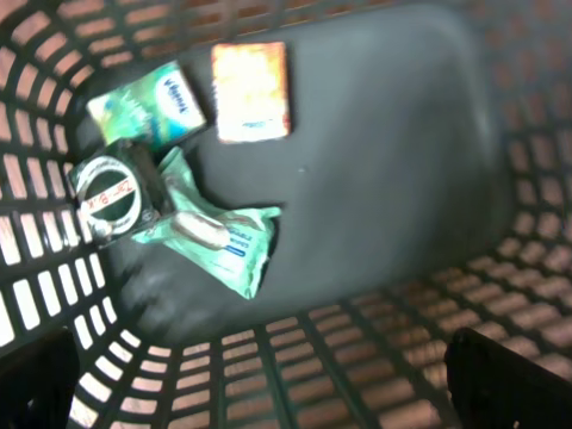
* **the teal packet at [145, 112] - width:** 5.3 centimetres
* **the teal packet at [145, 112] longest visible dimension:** 7.5 centimetres
